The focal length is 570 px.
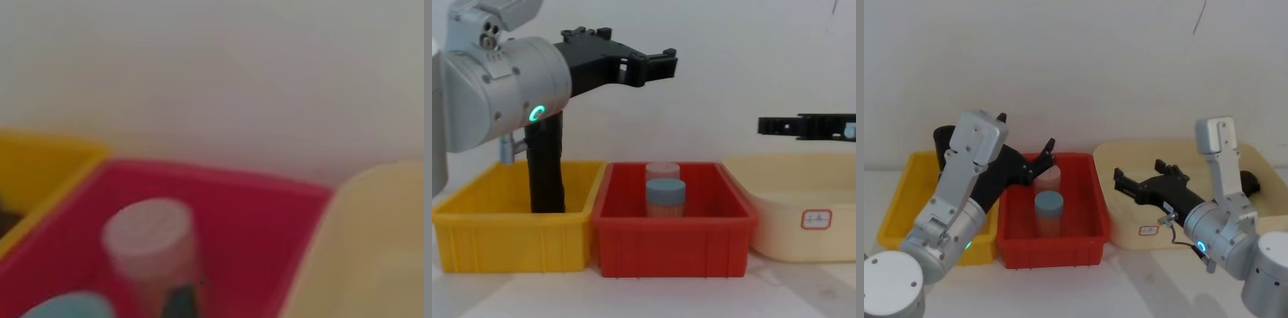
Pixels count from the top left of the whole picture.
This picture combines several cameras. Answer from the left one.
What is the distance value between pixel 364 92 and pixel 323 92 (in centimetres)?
2.8

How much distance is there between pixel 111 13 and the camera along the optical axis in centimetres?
40.9

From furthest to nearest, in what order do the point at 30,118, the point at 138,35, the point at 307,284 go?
1. the point at 30,118
2. the point at 138,35
3. the point at 307,284

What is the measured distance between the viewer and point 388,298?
36.2cm

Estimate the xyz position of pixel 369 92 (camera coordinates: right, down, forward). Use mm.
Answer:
(97, -41, 344)

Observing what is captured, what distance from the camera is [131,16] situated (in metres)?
0.400

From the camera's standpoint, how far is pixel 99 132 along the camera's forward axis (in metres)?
0.487

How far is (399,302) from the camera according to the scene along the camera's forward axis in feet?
1.171

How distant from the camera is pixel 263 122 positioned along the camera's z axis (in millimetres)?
401

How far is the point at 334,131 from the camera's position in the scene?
0.375 meters

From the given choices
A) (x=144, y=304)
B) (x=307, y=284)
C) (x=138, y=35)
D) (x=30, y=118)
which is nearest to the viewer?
(x=307, y=284)

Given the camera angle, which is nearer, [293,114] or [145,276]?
[145,276]

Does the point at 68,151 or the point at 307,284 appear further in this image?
the point at 68,151

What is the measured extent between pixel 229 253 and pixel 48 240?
0.395 feet

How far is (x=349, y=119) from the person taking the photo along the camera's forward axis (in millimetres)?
363

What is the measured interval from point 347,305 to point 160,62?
0.691 feet

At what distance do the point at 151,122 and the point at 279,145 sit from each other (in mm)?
107

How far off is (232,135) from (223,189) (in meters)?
0.056

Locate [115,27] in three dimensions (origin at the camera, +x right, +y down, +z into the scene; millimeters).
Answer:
(-65, -91, 413)

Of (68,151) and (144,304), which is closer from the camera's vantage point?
(144,304)

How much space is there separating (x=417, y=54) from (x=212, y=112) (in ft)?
0.513

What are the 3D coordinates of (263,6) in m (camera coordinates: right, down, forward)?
(0.031, -0.091, 0.345)

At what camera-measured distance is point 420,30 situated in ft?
1.014
